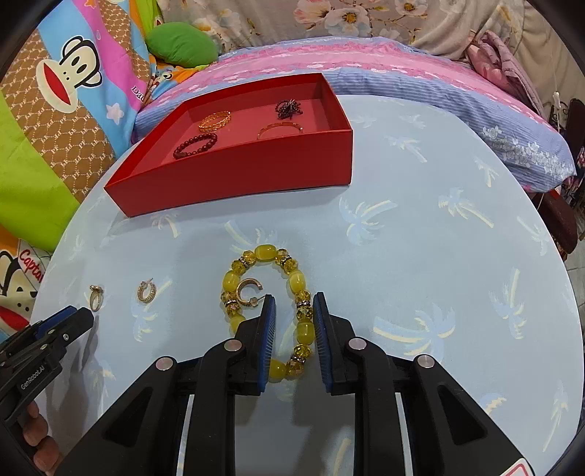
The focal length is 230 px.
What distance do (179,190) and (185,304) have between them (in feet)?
0.334

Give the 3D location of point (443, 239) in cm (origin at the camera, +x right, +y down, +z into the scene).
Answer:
(10.7, -0.5, 13.6)

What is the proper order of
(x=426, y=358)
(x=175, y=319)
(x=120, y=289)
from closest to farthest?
(x=426, y=358) < (x=175, y=319) < (x=120, y=289)

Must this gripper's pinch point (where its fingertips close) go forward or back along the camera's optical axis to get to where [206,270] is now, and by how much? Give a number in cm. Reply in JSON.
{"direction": "forward", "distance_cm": 2.1}

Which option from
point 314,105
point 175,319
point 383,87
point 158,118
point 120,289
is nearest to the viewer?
point 175,319

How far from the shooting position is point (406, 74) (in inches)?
12.83

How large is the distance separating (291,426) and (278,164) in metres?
0.170

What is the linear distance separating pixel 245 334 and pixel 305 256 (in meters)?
0.070

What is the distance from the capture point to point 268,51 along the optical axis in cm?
65.4

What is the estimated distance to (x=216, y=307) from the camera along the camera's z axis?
133 mm

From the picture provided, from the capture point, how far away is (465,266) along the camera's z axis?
0.399ft

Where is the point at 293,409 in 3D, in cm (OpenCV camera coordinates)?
(0.0, 8.3, 9.4)

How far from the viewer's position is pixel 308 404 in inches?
3.73

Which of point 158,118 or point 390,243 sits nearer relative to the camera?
point 390,243

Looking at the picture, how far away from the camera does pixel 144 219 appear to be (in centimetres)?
19.6

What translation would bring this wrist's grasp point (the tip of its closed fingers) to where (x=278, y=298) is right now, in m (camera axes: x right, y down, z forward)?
(-0.010, -0.006, 0.003)

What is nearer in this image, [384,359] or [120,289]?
[384,359]

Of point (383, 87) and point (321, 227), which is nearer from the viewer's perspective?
point (321, 227)

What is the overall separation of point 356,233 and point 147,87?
70.7 cm

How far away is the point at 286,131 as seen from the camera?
25.1cm

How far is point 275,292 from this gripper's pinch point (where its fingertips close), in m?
0.016

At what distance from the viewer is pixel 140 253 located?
17.1 centimetres

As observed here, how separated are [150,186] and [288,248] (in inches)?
5.48

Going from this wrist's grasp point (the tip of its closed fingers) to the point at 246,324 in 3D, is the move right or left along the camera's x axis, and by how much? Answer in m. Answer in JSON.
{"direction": "left", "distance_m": 0.022}

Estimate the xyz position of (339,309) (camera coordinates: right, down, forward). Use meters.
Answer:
(0.026, 0.036, 0.122)

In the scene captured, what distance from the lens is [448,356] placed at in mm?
93

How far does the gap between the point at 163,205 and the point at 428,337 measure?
0.782ft
